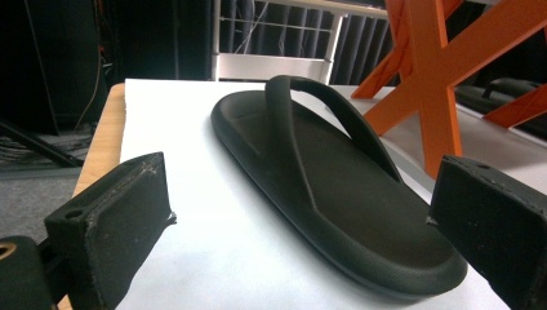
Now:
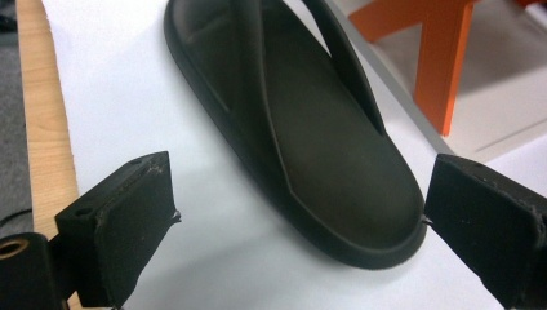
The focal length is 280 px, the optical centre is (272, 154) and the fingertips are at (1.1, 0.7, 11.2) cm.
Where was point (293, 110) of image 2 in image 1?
[315, 163]
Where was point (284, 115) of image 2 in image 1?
[308, 165]
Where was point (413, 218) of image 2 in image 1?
[447, 249]
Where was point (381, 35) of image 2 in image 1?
[388, 127]
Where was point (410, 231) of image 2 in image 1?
[447, 258]
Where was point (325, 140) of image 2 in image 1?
[345, 182]
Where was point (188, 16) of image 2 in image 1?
[232, 109]
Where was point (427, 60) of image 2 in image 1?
[430, 145]
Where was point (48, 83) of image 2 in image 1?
[109, 149]
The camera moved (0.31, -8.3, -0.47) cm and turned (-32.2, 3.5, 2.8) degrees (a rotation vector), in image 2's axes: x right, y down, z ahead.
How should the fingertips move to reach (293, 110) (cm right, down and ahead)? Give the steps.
Match in image 1: (315, 163)
Lens distortion: small
Corrected for the turn = (315, 163) rotated by (32.2, -3.5, -2.8) degrees = (299, -12)
Shift in y = -12 - 110 = -122 px
Pixels from centre = -12 - 154 = -166 px
Depth = (focal length * move down - pixels from centre * move ahead) / shift = (280 * (-8.3) - (-166) * (-0.47)) / (-122) = (-2324 - 78.02) / (-122) = -2402.02 / (-122) = 19.7 cm
Right of the camera = (x - centre x) * depth / focal length = (293 - 272) * 19.7 / 280 = 1.5 cm
Down from the camera = (y - centre y) * depth / focal length = (110 - 154) * 19.7 / 280 = -3.1 cm
From the fingertips = (right, down, depth) - fingertips = (1.5, -3.1, 19.7) - (1.1, 0.7, 11.2) = (0.4, -3.8, 8.5) cm
Would the fingertips close on that exact spot? no
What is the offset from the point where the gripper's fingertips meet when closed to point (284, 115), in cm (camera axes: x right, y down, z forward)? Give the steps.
Match in image 1: (308, 165)
Lens distortion: small
Corrected for the turn = (308, 165) rotated by (32.2, -3.5, -2.8) degrees = (291, -9)
Shift in y = -9 - 115 = -124 px
Pixels from centre = -9 - 154 = -163 px
Depth = (focal length * move down - pixels from centre * move ahead) / shift = (280 * (-8.3) - (-163) * (-0.47)) / (-124) = (-2324 - 76.61) / (-124) = -2400.61 / (-124) = 19.4 cm
Right of the camera = (x - centre x) * depth / focal length = (284 - 272) * 19.4 / 280 = 0.8 cm
Down from the camera = (y - centre y) * depth / focal length = (115 - 154) * 19.4 / 280 = -2.7 cm
From the fingertips = (right, down, depth) - fingertips = (0.8, -2.7, 19.4) - (1.1, 0.7, 11.2) = (-0.3, -3.4, 8.2) cm
Would the fingertips close on that exact spot? no
